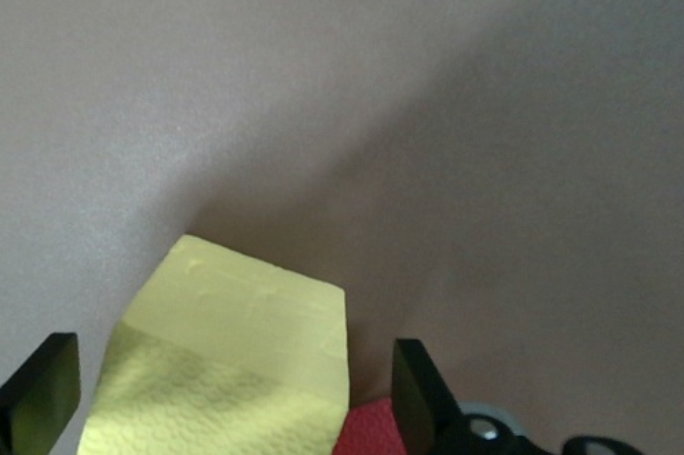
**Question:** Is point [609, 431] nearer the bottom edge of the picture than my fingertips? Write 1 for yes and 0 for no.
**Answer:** 1

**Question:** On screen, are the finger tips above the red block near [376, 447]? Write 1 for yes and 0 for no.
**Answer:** 1

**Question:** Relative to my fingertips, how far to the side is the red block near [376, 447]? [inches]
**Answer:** 1.7 in to the right

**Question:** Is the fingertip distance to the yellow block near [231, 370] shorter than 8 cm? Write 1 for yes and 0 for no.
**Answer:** 1

